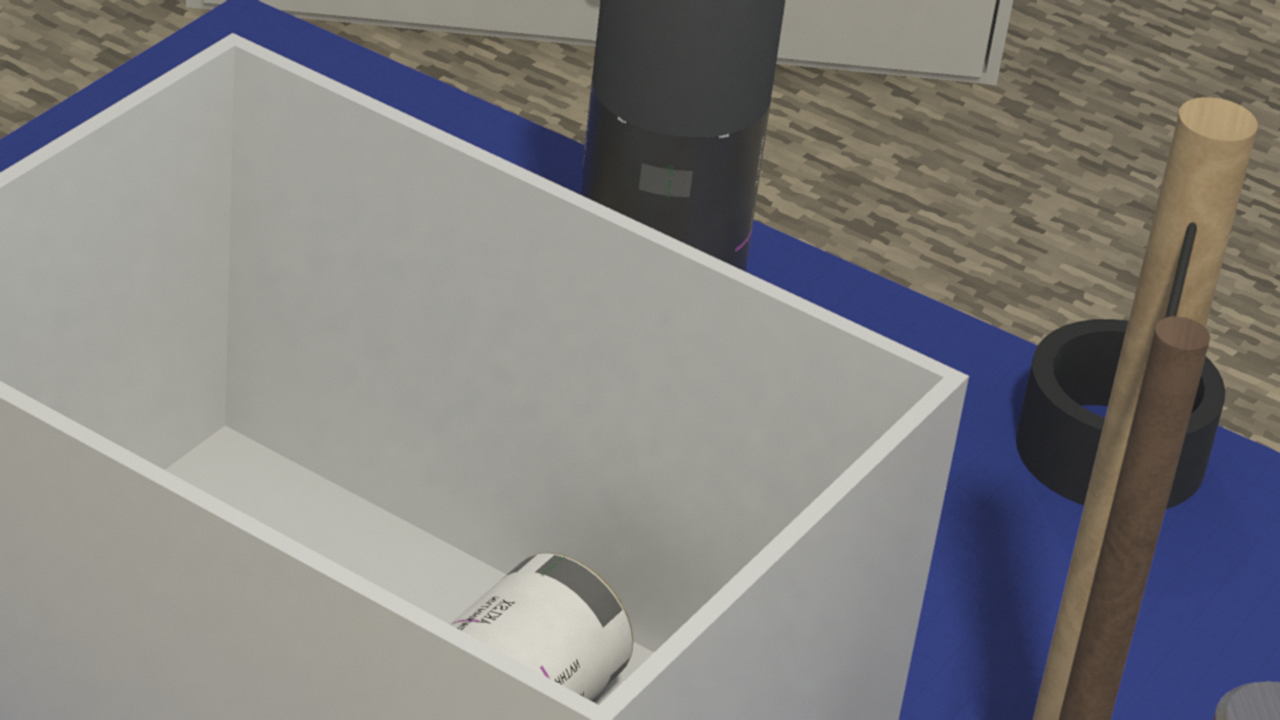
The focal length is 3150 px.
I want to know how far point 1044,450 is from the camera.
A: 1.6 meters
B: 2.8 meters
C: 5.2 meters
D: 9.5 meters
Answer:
A: 1.6 meters
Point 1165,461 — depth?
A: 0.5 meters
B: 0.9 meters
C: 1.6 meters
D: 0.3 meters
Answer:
B: 0.9 meters
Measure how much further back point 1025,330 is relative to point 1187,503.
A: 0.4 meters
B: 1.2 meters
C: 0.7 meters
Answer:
B: 1.2 meters
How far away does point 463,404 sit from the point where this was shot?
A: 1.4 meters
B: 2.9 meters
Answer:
A: 1.4 meters
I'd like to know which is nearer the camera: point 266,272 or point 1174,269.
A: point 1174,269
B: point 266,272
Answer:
A: point 1174,269
